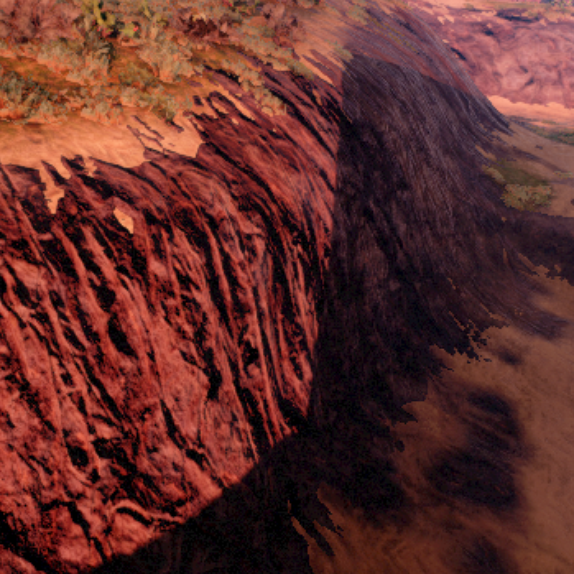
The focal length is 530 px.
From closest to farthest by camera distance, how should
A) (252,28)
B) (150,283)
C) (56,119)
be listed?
(150,283), (56,119), (252,28)

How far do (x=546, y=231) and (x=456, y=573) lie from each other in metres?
11.7

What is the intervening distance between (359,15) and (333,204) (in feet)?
37.6

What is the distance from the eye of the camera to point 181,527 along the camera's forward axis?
565 centimetres

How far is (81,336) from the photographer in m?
5.06

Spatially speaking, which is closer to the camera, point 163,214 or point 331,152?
point 163,214

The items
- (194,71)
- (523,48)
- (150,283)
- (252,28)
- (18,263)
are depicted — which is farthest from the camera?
(523,48)

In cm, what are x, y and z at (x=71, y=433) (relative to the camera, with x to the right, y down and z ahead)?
(-212, 143, 493)

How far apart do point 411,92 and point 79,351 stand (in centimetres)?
1306

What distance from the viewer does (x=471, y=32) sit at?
112 ft

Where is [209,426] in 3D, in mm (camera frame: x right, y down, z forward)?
(-959, 1646, 6233)

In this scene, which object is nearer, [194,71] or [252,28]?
[194,71]

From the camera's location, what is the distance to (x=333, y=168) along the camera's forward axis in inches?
373

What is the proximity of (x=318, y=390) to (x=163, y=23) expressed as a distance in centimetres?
710

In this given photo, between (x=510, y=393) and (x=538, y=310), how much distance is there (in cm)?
401

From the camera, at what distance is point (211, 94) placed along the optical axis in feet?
26.9

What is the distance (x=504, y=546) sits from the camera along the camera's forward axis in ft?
26.0

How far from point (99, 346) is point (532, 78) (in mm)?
34498

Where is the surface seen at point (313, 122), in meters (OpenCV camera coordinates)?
(0.41, -3.03, 9.73)

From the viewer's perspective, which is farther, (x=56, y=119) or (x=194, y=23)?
(x=194, y=23)

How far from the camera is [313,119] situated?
32.2ft

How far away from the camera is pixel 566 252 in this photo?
16291 millimetres

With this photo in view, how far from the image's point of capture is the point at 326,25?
1523 cm
